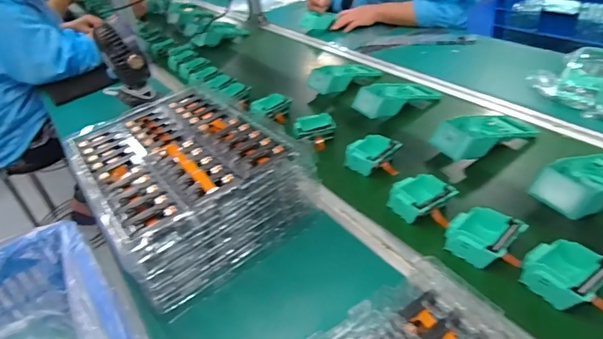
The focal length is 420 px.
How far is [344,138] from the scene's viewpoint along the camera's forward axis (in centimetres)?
88.4

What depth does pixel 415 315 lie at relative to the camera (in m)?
0.46

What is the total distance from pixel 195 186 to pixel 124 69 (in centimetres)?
51.4

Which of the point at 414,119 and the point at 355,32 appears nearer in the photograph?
the point at 414,119

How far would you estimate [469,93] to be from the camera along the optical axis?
95.1cm

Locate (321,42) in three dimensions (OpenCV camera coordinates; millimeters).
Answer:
(66, -419, 1374)

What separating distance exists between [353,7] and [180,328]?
123.4 cm

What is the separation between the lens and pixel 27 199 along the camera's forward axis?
1.74m

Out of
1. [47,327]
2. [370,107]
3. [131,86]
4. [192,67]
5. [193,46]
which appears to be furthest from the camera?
[193,46]

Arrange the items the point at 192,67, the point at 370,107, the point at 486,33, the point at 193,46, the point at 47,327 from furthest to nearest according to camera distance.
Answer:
the point at 486,33, the point at 193,46, the point at 192,67, the point at 370,107, the point at 47,327

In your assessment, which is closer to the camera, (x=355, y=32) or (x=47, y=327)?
(x=47, y=327)

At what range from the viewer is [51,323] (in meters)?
0.60

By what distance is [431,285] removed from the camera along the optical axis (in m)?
0.47

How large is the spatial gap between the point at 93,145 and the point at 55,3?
1747 mm

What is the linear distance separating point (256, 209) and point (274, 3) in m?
1.57

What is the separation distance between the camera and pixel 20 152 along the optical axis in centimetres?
138.2

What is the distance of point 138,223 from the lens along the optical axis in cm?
51.4

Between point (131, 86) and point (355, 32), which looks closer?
point (131, 86)

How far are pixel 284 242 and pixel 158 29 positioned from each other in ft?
4.25

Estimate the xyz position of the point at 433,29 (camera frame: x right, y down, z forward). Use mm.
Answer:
(412, -436, 1302)

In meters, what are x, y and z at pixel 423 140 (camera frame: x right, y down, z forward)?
(0.244, -0.058, 0.834)

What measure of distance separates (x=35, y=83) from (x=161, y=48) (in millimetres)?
419

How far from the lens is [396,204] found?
0.64 metres
